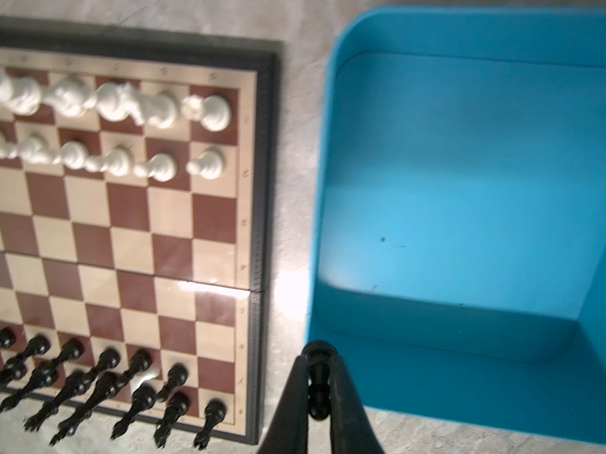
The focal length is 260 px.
front-most of the pawn-row square near x=215, y=376, the black pawn near x=317, y=387: the black pawn
the point at x=559, y=287 camera range: 6 in
the point at x=116, y=332 depth estimate: 9 in
the point at x=367, y=145 camera depth: 6 in
estimated depth of the point at x=68, y=373: 10 in
nearest pick (the point at x=347, y=34, the point at x=133, y=409): the point at x=347, y=34
the point at x=175, y=122 distance from lens: 6 in
3D dist the pawn-row square near x=215, y=376 to the black pawn near x=317, y=387: 6 in
